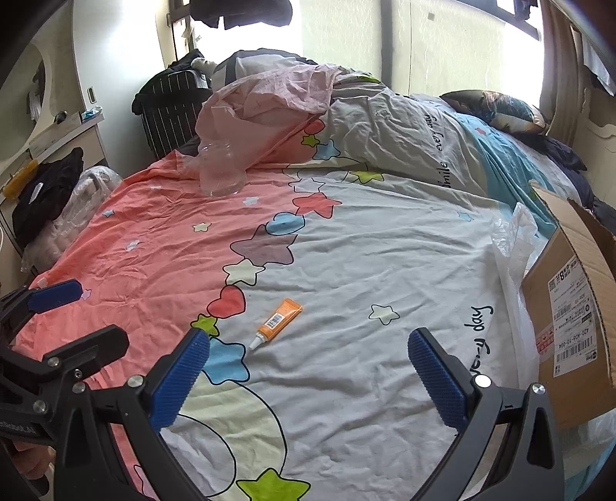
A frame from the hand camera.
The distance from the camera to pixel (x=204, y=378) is 21 centimeters.
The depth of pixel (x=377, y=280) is 28 centimeters.
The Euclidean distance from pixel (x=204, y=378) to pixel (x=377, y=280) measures 23 centimeters.
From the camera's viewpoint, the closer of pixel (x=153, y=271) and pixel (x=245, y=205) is pixel (x=153, y=271).
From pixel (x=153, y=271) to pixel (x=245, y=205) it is 19 centimeters.
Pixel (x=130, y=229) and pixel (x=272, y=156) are 36 centimeters apart.
